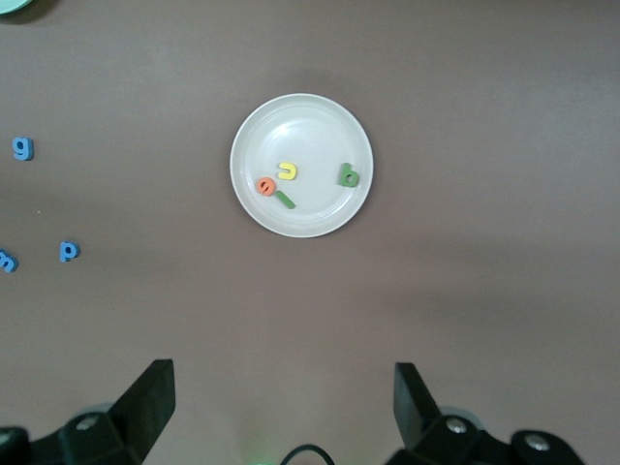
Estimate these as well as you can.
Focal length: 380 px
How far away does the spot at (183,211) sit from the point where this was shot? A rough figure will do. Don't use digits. Fifty-seven centimetres.
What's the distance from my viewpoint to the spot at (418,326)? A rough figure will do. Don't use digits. Fifty-nine centimetres.
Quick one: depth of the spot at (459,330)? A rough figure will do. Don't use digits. Fifty-nine centimetres.
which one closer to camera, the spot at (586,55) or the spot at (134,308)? The spot at (586,55).
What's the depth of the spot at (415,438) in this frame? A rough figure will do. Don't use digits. Twelve centimetres.
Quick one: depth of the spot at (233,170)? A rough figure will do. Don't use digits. Fifty-three centimetres.
